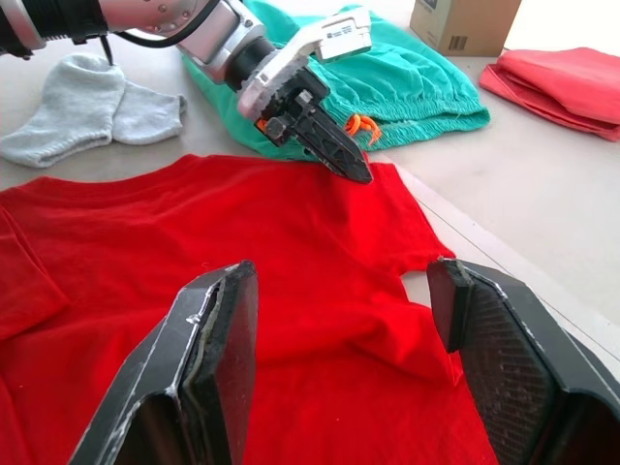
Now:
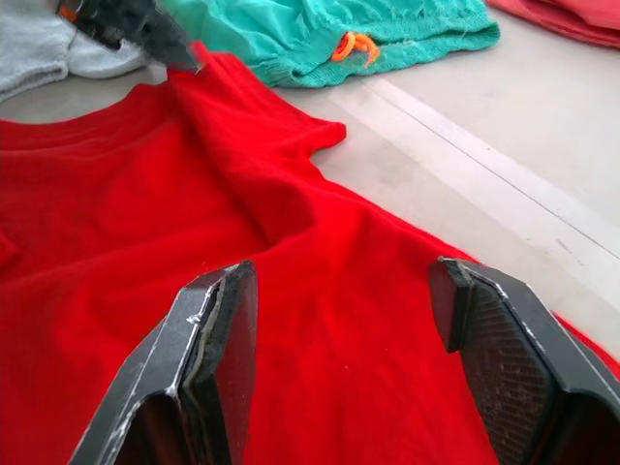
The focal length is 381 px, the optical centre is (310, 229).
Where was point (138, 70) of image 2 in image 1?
[170, 138]
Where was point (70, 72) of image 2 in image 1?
[113, 138]
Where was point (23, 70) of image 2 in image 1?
[75, 137]
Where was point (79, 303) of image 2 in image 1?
[118, 350]
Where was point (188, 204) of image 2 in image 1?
[211, 266]
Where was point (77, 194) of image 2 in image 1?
[117, 251]
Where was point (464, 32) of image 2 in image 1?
[458, 114]
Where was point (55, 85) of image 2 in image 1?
[100, 150]
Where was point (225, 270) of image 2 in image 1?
on the gripper
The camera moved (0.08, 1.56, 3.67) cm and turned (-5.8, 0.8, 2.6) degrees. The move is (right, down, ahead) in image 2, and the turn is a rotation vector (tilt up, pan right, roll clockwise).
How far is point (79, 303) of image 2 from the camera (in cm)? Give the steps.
In image 1: (118, 350)
Lens distortion: small
With the camera's turn undone = (118, 350) rotated by (5.8, -0.8, -2.6) degrees = (121, 318)
Disparity in x = 121 - 79 = 42 px
Pixels from centre = 121 - 310 = -189 px
Depth = (focal length * move right - pixels from centre * move ahead) / disparity = (381 * 0.08 - (-189) * 3.67) / 42 = (30.48 - (-693.63)) / 42 = 724.11 / 42 = 17.2 cm
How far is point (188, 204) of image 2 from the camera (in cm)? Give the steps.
In image 1: (211, 266)
Lens distortion: small
With the camera's turn undone = (211, 266) rotated by (5.8, -0.8, -2.6) degrees = (207, 232)
Disparity in y = 232 - 204 = 28 px
Pixels from centre = 232 - 229 = 3 px
Depth = (focal length * move down - pixels from centre * move ahead) / disparity = (381 * 1.56 - 3 * 3.67) / 28 = (594.36 - 11.01) / 28 = 583.35 / 28 = 20.8 cm
